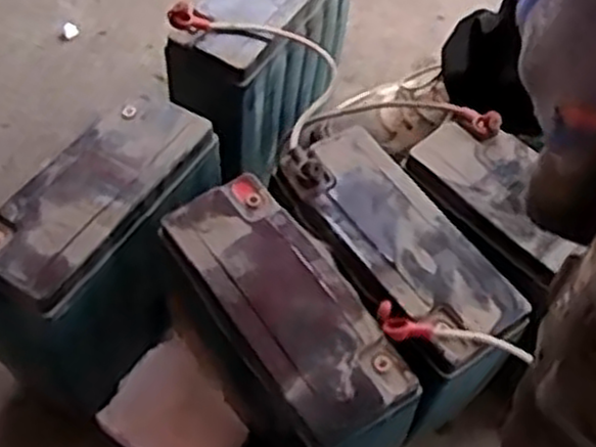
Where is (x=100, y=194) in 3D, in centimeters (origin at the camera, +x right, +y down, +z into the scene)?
(-12.4, -1.8, 49.2)

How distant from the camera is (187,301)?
495mm

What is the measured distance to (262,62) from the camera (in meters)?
0.59

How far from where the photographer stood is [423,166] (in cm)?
53.4

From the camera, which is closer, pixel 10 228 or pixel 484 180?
pixel 10 228

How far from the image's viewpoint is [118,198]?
49.1 cm

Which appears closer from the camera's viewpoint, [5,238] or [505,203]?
[5,238]

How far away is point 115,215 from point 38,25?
0.40m

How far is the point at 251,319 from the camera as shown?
449 millimetres

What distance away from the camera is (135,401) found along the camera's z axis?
0.56 metres

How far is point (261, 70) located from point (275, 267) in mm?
191

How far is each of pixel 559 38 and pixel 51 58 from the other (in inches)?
25.94

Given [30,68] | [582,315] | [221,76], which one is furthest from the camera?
[30,68]

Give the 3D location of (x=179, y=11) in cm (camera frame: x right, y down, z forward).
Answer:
(-8.6, -15.4, 57.1)

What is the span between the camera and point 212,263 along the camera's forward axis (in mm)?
469

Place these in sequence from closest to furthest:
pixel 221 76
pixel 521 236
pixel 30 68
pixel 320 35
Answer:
pixel 521 236 → pixel 221 76 → pixel 320 35 → pixel 30 68

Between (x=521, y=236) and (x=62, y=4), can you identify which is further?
(x=62, y=4)

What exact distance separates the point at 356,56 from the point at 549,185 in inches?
23.90

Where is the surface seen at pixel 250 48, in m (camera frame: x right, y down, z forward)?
(-0.035, -0.130, 0.585)

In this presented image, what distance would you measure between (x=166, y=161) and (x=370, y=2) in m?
0.44

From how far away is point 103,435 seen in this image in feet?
1.83

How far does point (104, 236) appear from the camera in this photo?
474mm

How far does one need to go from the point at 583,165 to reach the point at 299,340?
0.841ft
